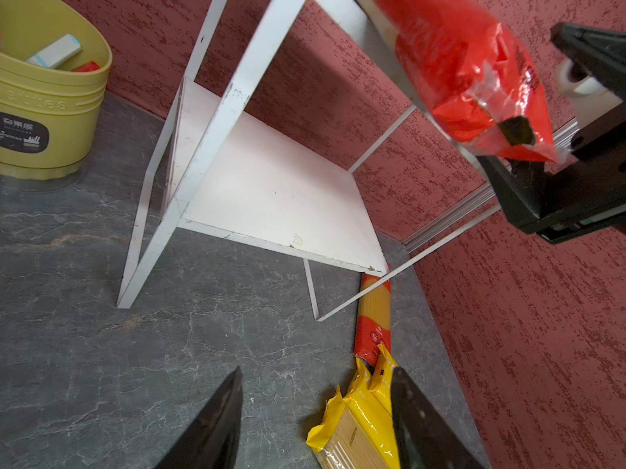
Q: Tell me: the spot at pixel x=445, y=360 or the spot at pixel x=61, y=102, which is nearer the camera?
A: Of the spot at pixel x=445, y=360 and the spot at pixel x=61, y=102, the camera is closer to the spot at pixel x=61, y=102.
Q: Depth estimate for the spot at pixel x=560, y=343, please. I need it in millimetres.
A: The distance from the camera to the spot at pixel x=560, y=343 is 574 millimeters.
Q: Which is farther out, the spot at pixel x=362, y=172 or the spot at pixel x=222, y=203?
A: Comparing the spot at pixel x=222, y=203 and the spot at pixel x=362, y=172, the more distant object is the spot at pixel x=362, y=172.
